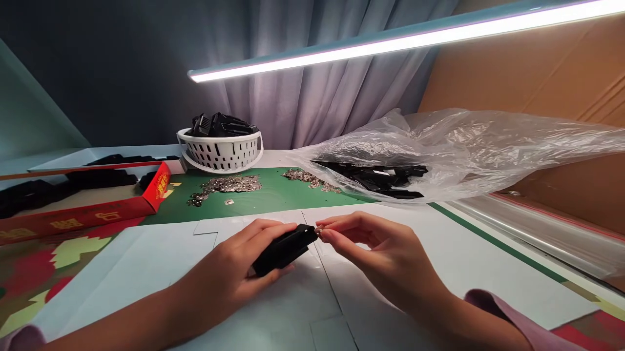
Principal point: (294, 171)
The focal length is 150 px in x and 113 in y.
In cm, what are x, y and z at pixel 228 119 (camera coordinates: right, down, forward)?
(-13.6, -14.4, 31.5)

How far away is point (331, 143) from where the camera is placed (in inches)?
14.98

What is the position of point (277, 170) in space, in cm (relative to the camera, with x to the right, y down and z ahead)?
(-4.3, -0.7, 40.1)

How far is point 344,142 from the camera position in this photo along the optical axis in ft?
1.164

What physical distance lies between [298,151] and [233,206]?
9.14 inches

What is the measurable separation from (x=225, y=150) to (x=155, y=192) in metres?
0.153

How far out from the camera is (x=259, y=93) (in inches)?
16.06

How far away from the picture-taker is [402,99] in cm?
50.0

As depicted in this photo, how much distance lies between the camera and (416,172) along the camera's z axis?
0.311 meters

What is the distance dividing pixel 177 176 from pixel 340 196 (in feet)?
1.218

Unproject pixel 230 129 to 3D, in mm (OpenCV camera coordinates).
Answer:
(-127, -115, 306)

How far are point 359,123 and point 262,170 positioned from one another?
39.7cm

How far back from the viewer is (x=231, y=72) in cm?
24.8

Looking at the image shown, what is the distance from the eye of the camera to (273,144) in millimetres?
584

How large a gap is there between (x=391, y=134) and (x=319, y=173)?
7.61 inches

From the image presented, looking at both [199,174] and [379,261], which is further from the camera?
[199,174]

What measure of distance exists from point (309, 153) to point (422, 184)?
0.840 ft

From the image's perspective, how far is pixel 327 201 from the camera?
0.939 feet

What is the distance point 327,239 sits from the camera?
0.130 m
